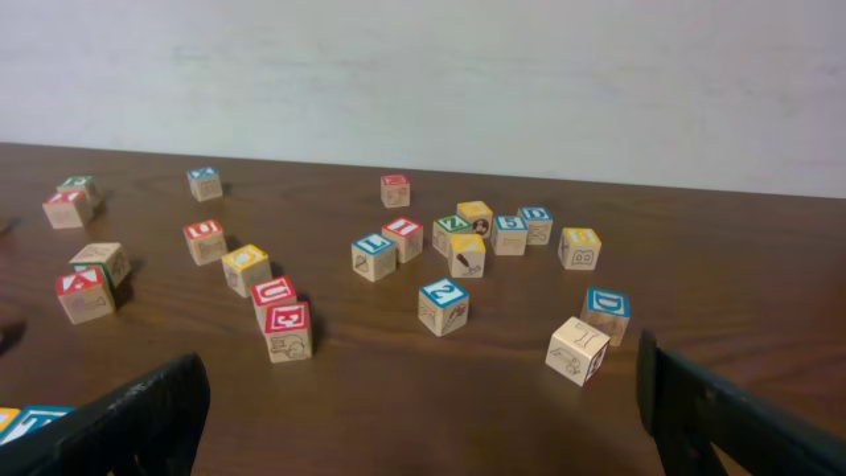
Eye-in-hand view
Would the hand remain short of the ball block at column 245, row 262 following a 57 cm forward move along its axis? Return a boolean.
False
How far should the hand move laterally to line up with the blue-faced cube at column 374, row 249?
Left by 4.2 cm
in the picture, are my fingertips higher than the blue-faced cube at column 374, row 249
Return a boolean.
False
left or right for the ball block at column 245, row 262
Left
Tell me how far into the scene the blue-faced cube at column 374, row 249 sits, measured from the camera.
38.7 cm
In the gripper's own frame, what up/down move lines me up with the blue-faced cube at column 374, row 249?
Down by 10.0 cm
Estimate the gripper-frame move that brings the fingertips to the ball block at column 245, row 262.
Left by 14.9 cm / down by 10.0 cm / forward by 24.9 cm
